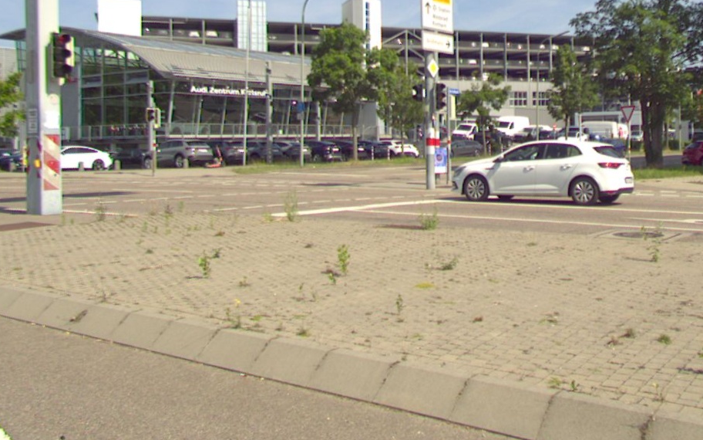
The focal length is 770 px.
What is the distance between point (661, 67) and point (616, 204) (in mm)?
14690

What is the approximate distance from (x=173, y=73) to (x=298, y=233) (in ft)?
172

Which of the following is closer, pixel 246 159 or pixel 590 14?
pixel 590 14

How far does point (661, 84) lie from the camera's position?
2956cm

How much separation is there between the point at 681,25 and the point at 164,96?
134 feet

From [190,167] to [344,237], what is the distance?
35.6 m

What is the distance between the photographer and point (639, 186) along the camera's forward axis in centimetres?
1552

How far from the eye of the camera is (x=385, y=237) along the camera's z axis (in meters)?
9.12

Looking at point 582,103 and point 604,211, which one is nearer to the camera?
point 604,211

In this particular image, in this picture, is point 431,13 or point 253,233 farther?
point 431,13

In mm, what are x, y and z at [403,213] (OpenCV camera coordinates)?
(1034, -131, 14948)

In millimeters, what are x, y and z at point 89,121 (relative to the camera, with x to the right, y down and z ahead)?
(-26185, -9885, 81596)

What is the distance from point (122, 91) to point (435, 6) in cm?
4620

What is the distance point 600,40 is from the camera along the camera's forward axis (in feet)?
106

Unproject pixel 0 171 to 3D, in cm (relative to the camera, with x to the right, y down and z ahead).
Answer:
(-1798, -260, 4292)

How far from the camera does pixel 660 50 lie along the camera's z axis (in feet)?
95.2

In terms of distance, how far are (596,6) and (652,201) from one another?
65.7 ft

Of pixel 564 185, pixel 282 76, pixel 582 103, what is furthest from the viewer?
pixel 282 76

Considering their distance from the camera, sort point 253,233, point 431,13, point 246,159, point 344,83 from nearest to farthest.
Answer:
point 253,233, point 431,13, point 344,83, point 246,159

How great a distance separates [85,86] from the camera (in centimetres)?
6872

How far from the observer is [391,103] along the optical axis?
171 feet

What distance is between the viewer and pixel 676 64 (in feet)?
94.9

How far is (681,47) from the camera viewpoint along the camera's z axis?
28.1 metres
